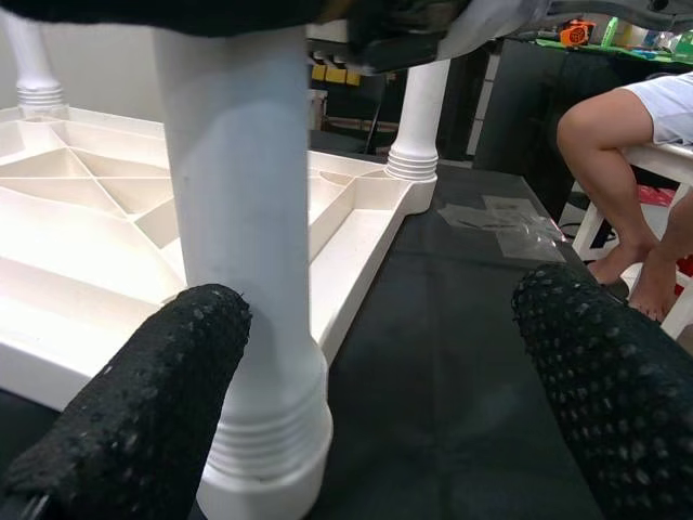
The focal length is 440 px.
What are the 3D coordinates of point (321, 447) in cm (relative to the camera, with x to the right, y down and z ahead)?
(-1.0, 6.9, 16.1)

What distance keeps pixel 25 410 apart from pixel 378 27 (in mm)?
222

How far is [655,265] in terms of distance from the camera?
1.08 m

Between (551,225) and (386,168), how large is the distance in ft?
0.68

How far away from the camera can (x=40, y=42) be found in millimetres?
511

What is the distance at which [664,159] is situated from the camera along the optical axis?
3.226ft

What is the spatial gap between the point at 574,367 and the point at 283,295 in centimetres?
7.1

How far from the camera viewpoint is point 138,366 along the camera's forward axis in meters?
0.06

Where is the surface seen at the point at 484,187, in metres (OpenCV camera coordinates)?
(0.184, -0.098, 0.587)

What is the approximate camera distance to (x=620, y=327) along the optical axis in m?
0.07

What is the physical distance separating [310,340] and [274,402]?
0.072ft

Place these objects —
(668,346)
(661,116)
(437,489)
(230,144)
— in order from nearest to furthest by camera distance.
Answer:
(668,346)
(230,144)
(437,489)
(661,116)

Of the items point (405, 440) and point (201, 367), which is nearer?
point (201, 367)

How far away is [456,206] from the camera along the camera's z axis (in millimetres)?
516

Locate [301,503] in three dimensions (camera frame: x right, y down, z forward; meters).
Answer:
(-0.017, 0.089, 0.160)

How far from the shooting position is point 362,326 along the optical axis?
0.998ft

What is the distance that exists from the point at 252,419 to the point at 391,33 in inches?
4.77

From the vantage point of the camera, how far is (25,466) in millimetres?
52

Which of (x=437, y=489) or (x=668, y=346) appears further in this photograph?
(x=437, y=489)

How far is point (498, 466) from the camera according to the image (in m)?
0.21

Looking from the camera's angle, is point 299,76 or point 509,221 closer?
point 299,76

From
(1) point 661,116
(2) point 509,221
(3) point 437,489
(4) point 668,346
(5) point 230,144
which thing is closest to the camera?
(4) point 668,346
